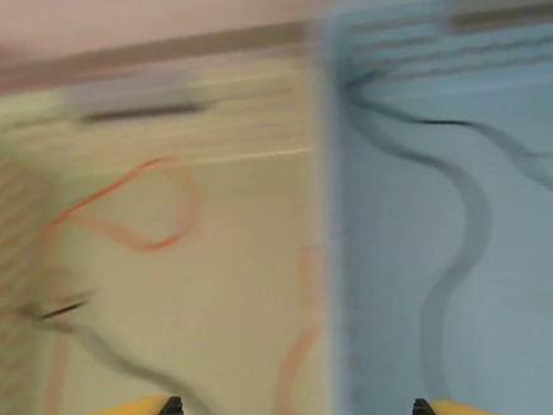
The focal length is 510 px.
Question: Point (462, 150) is how far from the camera?
Answer: Roughly 0.297 metres

Question: what depth is the blue basket at (551, 340) at
Answer: Roughly 0.257 metres

Question: The green basket at (233, 301) — depth?
Answer: Roughly 0.308 metres

Question: How far away from the viewer does point (121, 130) sit?
Answer: Roughly 0.309 metres

Question: What's the straight distance from the blue basket at (551, 340) over to the green basket at (233, 301)?
Answer: Roughly 0.179 metres

Question: i need the depth for point (348, 142)
Answer: Roughly 0.314 metres

Question: How far from point (169, 138) is point (244, 309)?
Answer: Roughly 0.115 metres

